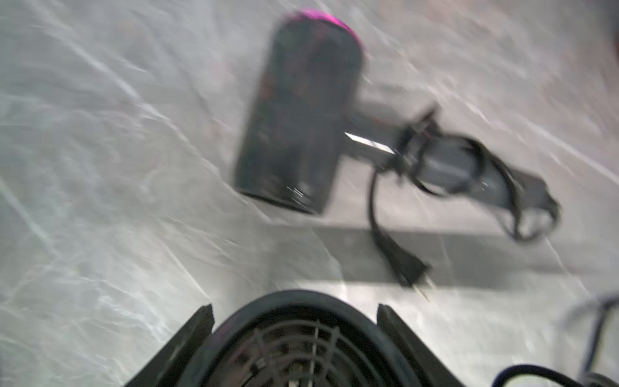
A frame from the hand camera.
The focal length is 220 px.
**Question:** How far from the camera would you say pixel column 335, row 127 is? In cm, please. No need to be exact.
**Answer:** 14 centimetres.

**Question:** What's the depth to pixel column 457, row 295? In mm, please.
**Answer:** 188 millimetres.

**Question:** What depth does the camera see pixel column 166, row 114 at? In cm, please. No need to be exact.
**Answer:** 20 centimetres.

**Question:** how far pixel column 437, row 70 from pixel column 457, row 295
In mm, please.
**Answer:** 202 millimetres.

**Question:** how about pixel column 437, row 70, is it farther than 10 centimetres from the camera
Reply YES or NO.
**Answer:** YES.

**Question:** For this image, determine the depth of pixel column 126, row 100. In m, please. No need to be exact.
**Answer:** 0.20 metres.

